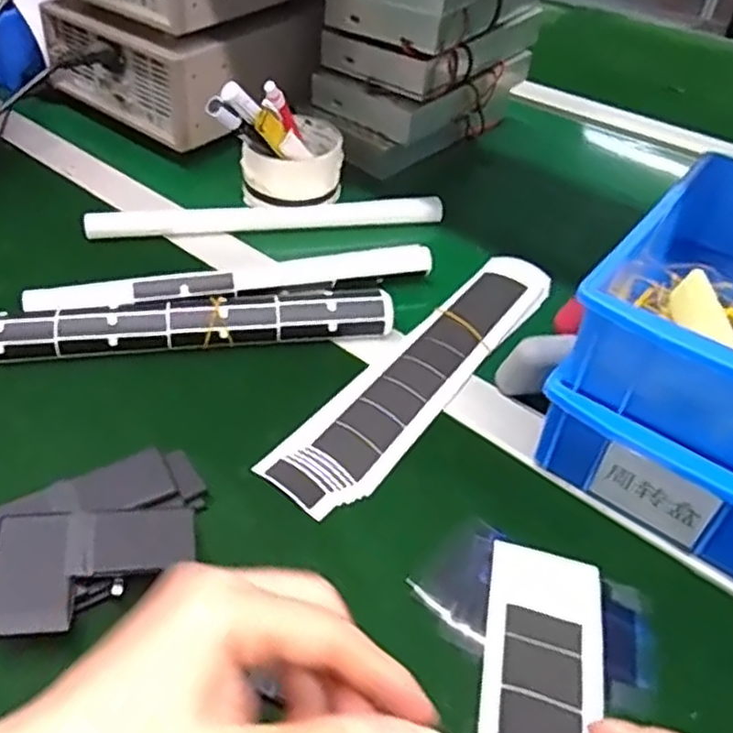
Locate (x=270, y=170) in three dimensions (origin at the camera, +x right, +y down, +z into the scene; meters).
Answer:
(-0.081, -0.165, 0.591)

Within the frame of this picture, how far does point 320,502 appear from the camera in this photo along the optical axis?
40.4 cm

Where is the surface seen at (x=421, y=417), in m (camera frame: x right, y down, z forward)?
(0.031, 0.030, 0.453)

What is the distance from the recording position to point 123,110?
2.248 ft

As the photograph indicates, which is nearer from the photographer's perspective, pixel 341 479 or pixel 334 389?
pixel 341 479

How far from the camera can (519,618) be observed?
1.218 ft

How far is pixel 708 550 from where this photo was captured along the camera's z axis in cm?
39.8

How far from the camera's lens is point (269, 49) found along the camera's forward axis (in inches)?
25.77

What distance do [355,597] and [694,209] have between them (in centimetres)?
32.5

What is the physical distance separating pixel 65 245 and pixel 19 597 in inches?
12.80

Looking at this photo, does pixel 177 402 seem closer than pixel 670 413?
No

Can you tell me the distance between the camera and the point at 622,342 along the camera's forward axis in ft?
1.170

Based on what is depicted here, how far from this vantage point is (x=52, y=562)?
1.100 feet

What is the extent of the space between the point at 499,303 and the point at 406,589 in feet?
0.786

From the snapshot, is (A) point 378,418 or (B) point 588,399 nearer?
(B) point 588,399

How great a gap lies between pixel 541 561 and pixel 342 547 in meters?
0.101

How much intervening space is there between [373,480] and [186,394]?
0.423 ft

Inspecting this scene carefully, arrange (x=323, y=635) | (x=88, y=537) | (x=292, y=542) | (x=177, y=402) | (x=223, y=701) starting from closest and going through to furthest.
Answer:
1. (x=223, y=701)
2. (x=323, y=635)
3. (x=88, y=537)
4. (x=292, y=542)
5. (x=177, y=402)

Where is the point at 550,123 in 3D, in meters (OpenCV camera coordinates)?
(0.186, -0.252, 0.759)

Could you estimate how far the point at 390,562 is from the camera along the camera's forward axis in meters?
0.389

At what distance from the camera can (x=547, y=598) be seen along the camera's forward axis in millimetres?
380

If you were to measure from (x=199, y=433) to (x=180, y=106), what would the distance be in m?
0.340

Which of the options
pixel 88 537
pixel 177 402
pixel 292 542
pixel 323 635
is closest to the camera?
pixel 323 635
